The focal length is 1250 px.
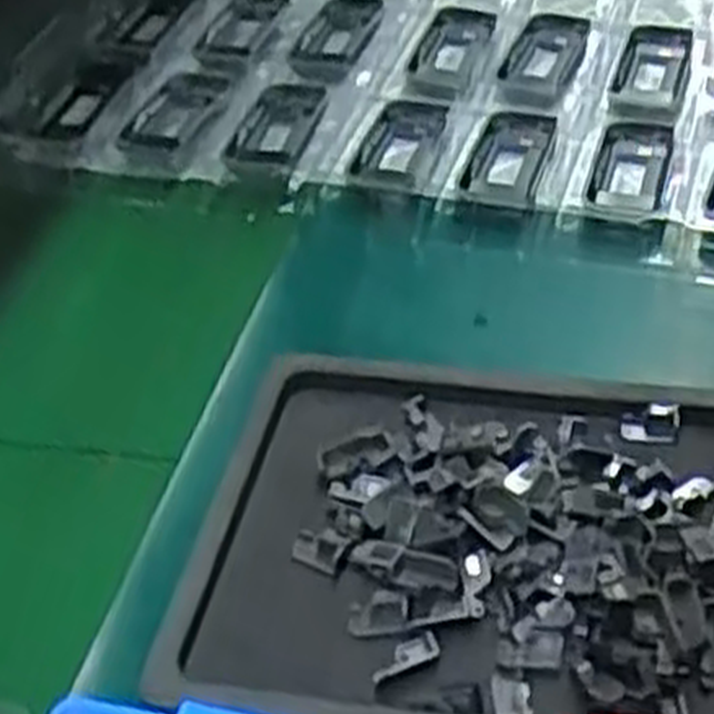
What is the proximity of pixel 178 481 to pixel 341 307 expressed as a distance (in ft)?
0.40

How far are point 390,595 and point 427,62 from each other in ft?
1.13

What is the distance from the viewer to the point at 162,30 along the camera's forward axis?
72.9cm

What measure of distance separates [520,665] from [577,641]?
20mm

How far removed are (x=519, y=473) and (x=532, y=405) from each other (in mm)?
43

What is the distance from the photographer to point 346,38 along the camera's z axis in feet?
2.30

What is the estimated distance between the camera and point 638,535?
432mm

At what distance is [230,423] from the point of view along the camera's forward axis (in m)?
0.50

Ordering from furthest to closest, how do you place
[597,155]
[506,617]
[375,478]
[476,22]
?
[476,22]
[597,155]
[375,478]
[506,617]

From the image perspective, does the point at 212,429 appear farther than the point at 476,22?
No

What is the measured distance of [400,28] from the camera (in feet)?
2.29

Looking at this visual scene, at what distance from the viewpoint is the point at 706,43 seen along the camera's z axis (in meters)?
0.66

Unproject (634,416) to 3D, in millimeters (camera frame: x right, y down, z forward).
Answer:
(107, 23, 476)

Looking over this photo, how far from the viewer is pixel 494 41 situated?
0.68 metres

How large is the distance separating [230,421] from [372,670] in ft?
0.41

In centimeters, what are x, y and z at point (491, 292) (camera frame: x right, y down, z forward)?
(6.0, -2.9, 56.0)

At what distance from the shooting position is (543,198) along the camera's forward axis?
1.939 feet

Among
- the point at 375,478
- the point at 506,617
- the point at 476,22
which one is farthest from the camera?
the point at 476,22

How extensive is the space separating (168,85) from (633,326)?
29.8 centimetres

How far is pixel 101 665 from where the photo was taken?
1.507 ft

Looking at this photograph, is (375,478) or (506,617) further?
(375,478)

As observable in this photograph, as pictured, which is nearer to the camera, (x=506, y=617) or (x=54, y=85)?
(x=506, y=617)

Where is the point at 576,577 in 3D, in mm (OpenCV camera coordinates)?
(72, 72, 410)
